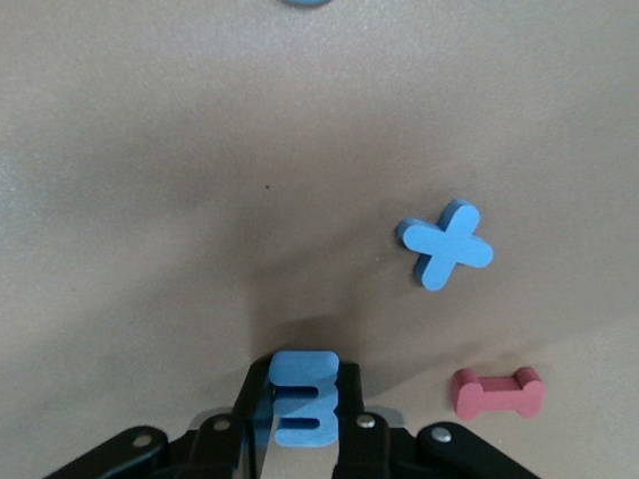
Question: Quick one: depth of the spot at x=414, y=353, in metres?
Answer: 0.16

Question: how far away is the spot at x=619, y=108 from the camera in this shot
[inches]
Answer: 5

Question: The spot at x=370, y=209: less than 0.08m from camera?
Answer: No.

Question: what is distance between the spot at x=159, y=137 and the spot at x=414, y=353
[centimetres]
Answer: 11

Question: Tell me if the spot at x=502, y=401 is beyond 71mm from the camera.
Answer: Yes.

